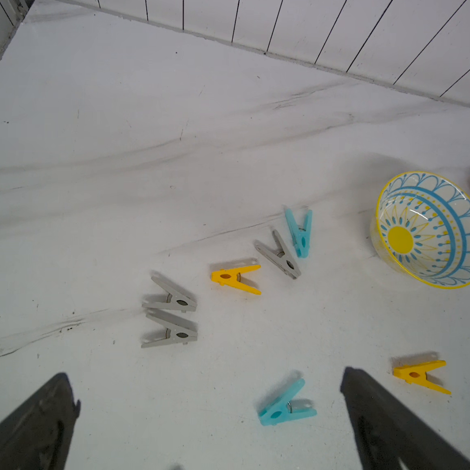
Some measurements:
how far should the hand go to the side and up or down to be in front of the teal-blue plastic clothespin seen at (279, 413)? Move the gripper 3.0 inches to the right and 7.1 inches down.
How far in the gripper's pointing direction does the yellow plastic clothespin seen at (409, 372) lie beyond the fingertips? It's 5.0 inches.
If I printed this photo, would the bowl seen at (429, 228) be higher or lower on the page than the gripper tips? In the photo, the bowl seen at (429, 228) appears higher than the gripper tips.
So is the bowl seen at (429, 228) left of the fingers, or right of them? Looks like right.
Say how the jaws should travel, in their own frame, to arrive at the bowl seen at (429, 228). The TCP reaches the bowl seen at (429, 228) after a tool-frame translation of 10.7 inches to the right, 2.4 inches down and 9.0 inches forward.
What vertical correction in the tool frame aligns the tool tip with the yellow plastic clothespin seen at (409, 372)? For the arm to point straight at the yellow plastic clothespin seen at (409, 372), its up/down shift in the end effector's frame is 6.6 inches down.
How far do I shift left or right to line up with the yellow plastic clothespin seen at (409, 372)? Probably 8.6 inches to the right.
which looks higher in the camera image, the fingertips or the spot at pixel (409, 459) In the camera image, the fingertips appear higher than the spot at pixel (409, 459).
